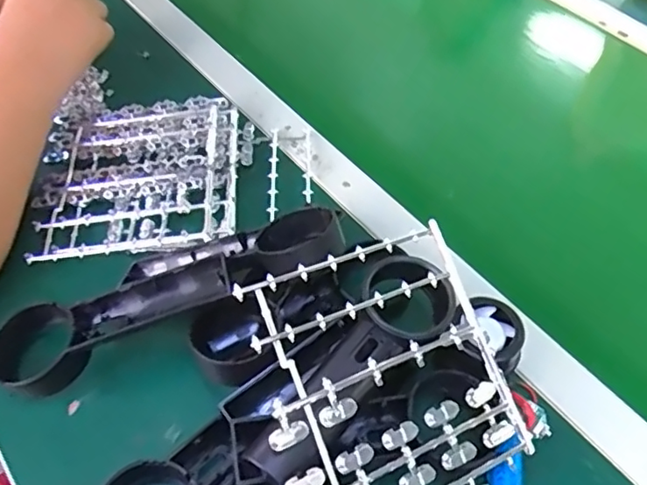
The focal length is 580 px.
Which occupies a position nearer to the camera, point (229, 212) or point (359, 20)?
point (229, 212)

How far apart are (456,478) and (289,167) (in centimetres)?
30.0

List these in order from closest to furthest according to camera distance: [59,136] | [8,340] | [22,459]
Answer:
[22,459], [8,340], [59,136]

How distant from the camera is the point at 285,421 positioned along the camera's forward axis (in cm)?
30.7

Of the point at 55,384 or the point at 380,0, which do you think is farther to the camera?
the point at 380,0

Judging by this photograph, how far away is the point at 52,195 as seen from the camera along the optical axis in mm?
475

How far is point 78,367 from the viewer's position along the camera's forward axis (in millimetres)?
383

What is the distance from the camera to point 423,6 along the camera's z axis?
124.8 cm

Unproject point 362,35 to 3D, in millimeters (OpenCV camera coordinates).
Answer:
(87, -463, 1285)

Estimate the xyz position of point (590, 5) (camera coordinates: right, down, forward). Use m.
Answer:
(0.325, -0.288, 0.692)

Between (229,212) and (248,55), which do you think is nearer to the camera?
(229,212)

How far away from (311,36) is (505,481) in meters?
1.125

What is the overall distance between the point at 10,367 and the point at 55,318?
0.044 m

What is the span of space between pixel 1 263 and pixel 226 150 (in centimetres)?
19.5

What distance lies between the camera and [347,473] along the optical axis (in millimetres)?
307

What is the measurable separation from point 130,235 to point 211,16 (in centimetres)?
90.4

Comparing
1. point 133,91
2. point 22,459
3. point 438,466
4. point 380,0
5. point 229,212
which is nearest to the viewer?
point 438,466

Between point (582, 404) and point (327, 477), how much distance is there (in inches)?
7.39

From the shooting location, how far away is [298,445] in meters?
0.307

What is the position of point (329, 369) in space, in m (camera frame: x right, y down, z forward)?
(0.004, 0.077, 0.346)

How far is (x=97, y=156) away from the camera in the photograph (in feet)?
1.655

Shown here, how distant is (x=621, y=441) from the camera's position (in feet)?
1.213

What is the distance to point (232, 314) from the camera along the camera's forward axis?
39.3cm
